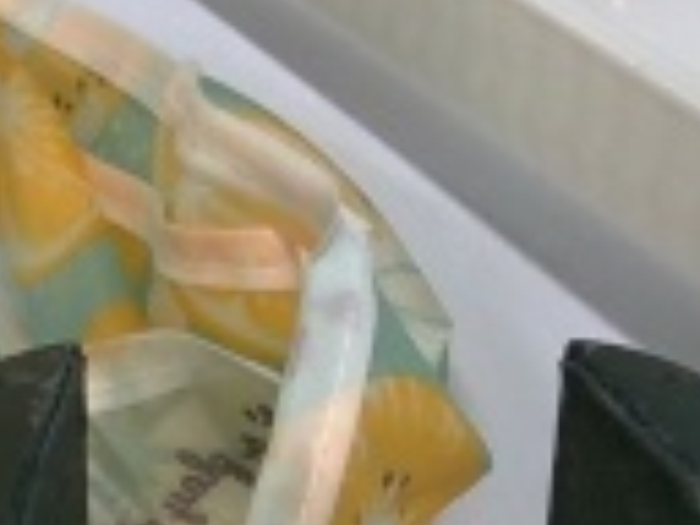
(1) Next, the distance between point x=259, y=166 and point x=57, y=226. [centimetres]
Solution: Straight line: 4.1 centimetres.
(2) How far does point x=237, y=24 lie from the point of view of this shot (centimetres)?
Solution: 22.9 centimetres from the camera.
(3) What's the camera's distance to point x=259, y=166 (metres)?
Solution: Looks like 0.128 metres.
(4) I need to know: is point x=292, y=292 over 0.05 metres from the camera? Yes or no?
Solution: Yes
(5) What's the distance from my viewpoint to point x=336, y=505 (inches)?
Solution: Somewhere near 4.1 inches.
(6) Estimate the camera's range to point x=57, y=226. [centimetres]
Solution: It's roughly 15.6 centimetres from the lens.
